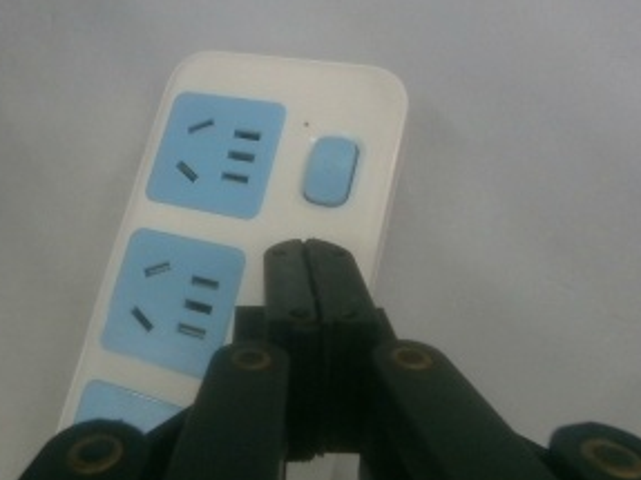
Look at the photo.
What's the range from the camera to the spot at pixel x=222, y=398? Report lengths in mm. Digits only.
60

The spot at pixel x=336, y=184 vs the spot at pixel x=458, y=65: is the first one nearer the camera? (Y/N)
Y

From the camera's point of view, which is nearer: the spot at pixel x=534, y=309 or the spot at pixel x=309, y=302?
spot at pixel x=309, y=302

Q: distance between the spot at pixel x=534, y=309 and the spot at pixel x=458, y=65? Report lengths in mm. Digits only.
86

